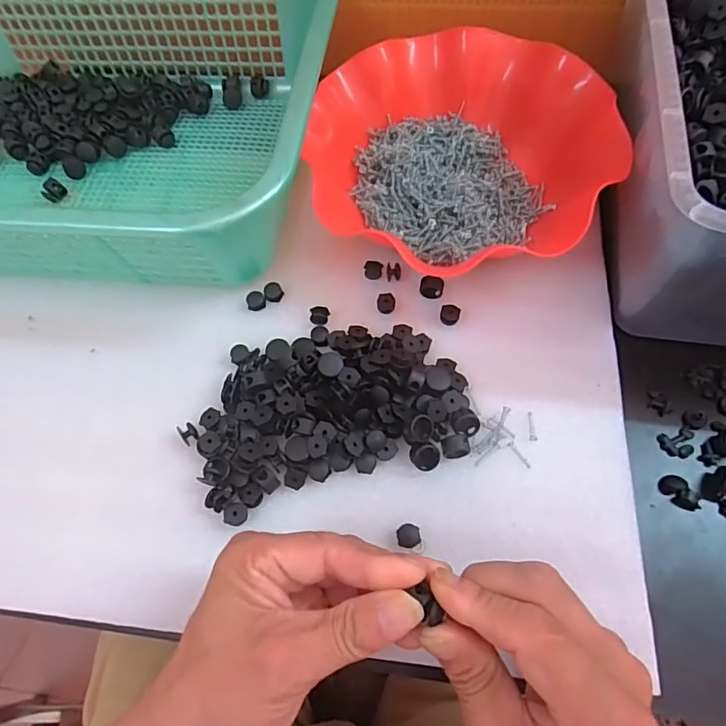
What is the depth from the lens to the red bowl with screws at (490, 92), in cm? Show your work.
Edge pixels: (300, 152), (632, 152)
Real span across the line of sight ~ 24.9 cm
Span in pixels = 632 - 300 = 332 px
Focal length ~ 510 px
Depth = focal length * real span / span in pixels = 510 * 24.9 / 332 = 38.2 cm
